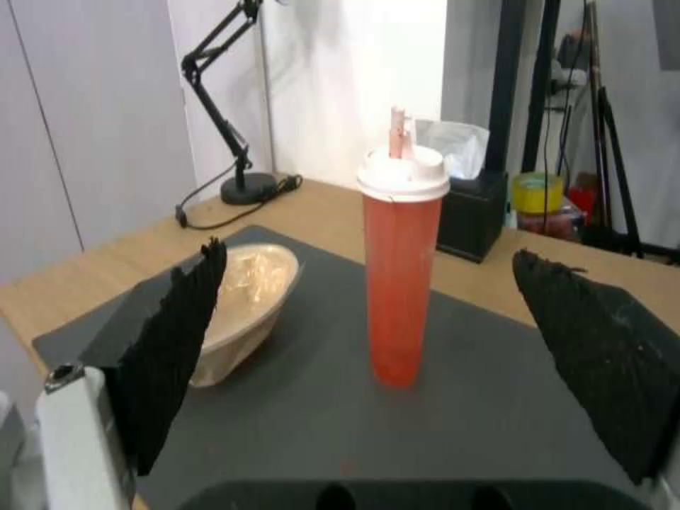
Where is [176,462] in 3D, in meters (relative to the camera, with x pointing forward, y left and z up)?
(0.334, 0.160, -0.152)

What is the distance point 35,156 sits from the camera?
904mm

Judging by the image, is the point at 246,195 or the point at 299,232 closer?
the point at 299,232

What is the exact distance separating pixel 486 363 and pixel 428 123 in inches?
13.75

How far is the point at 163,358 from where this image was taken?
8.3cm

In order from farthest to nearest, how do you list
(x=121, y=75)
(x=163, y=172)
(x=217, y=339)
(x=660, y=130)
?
(x=660, y=130), (x=163, y=172), (x=121, y=75), (x=217, y=339)

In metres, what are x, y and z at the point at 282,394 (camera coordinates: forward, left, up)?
(0.388, 0.065, -0.119)

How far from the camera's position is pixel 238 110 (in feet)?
3.453

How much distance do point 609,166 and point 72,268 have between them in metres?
2.827

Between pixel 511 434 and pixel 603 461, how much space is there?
0.076 m

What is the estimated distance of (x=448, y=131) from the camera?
0.609 metres

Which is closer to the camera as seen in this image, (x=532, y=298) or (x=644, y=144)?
(x=532, y=298)

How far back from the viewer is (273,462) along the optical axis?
12.85 inches

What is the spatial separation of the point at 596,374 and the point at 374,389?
31.3 cm

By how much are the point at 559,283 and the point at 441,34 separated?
68.7 cm

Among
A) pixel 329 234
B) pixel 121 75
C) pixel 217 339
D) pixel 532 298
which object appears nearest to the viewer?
pixel 532 298

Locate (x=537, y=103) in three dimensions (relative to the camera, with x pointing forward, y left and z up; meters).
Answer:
(1.172, -0.679, 0.390)

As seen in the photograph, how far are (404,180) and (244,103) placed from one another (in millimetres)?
856

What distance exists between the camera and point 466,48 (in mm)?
757

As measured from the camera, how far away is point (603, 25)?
2127 mm

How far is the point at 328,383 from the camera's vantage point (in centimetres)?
39.7

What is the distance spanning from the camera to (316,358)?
42.8cm

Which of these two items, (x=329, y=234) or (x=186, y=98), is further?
(x=186, y=98)
